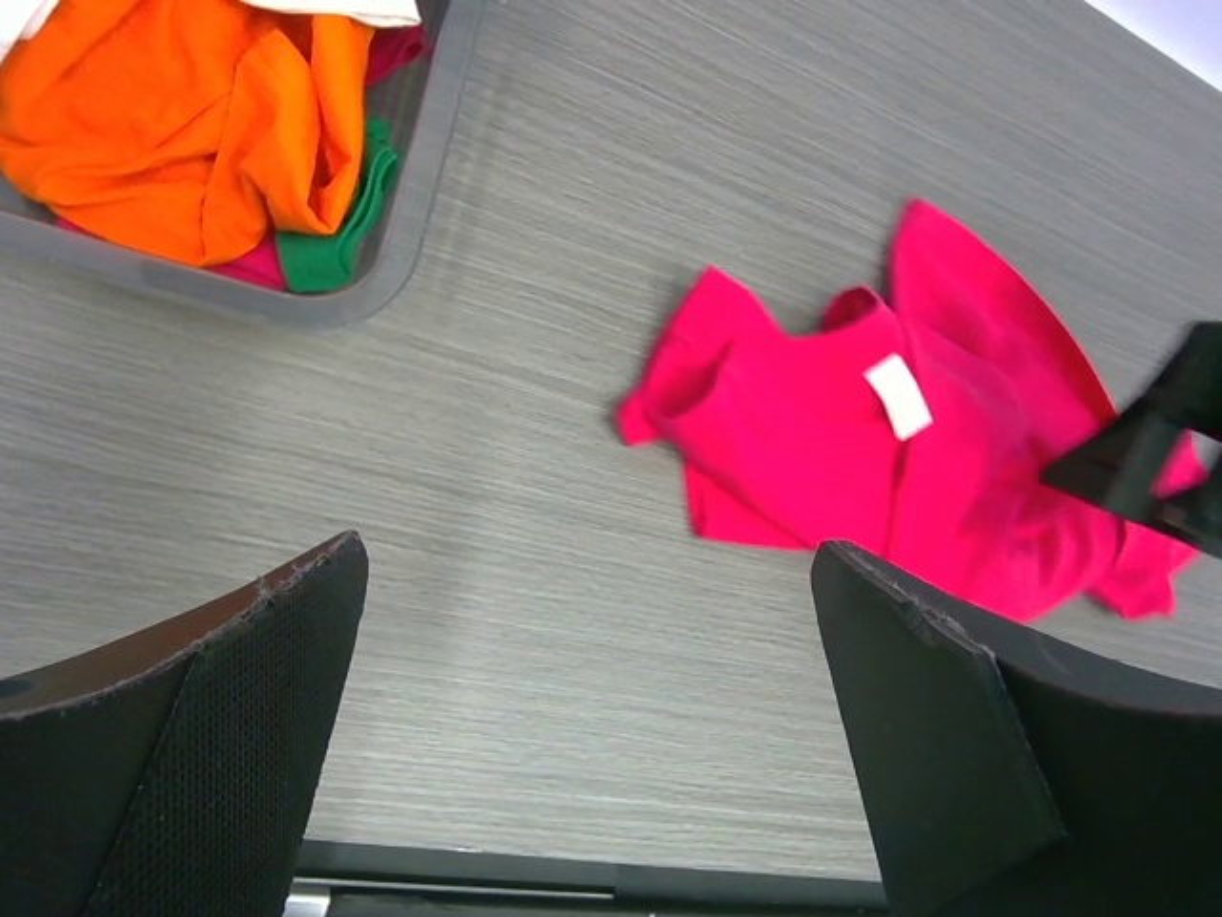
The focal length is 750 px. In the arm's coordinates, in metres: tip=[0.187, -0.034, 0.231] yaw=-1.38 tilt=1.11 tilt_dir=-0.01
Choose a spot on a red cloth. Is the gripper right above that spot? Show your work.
Red cloth: pixel (795, 463)
Spot straight below the gripper: (422, 586)
Gap right in the image ≈ 0.189 m
Gap up in the image ≈ 0.065 m
Image right, in the arm's axes = (cos(yaw), sin(yaw)) = (cos(-1.38), sin(-1.38)) = (0.190, -0.982)
Image up, in the arm's axes = (-sin(yaw), cos(yaw)) = (0.982, 0.190)
Move = gap right · image right + gap up · image up = 0.189 · (0.190, -0.982) + 0.065 · (0.982, 0.190) = (0.100, -0.173) m
Goal = tip + move = (0.187, -0.034) + (0.100, -0.173) = (0.287, -0.207) m
Length of the move = √(0.100² + (-0.173)²) = 0.200 m
Lined up (within 0.02 m)? 0.200 ≥ 0.02, so no
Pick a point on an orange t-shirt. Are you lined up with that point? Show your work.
Orange t-shirt: pixel (180, 128)
Spot straight below the gripper: (422, 586)
Gap right in the image ≈ -0.107 m
Gap up in the image ≈ 0.167 m
Image right, in the arm's axes = (cos(yaw), sin(yaw)) = (cos(-1.38), sin(-1.38)) = (0.190, -0.982)
Image up, in the arm's axes = (-sin(yaw), cos(yaw)) = (0.982, 0.190)
Move = gap right · image right + gap up · image up = -0.107 · (0.190, -0.982) + 0.167 · (0.982, 0.190) = (0.144, 0.137) m
Goal = tip + move = (0.187, -0.034) + (0.144, 0.137) = (0.331, 0.103) m
Length of the move = √(0.144² + 0.137²) = 0.199 m
Lined up (within 0.02 m)? 0.199 ≥ 0.02, so no
